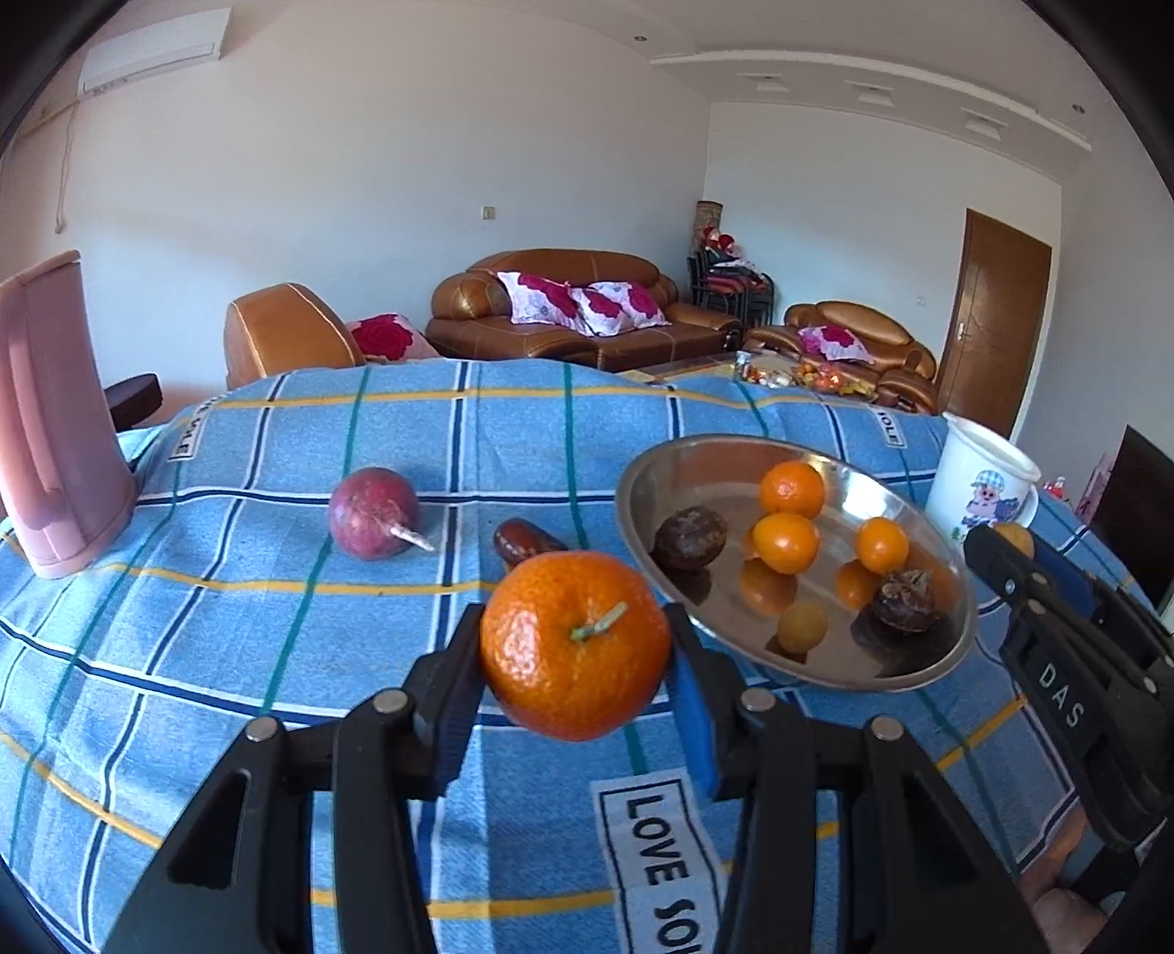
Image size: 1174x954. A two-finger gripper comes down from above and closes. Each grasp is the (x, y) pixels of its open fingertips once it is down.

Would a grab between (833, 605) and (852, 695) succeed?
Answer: No

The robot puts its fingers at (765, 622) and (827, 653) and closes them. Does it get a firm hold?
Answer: Yes

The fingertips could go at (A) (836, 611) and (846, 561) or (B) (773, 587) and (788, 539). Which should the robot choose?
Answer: B

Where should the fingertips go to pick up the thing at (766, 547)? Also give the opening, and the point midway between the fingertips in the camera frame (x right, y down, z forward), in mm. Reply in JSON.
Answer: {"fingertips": [[718, 531], [841, 575]], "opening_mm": 85, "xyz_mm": [127, 32, 254]}

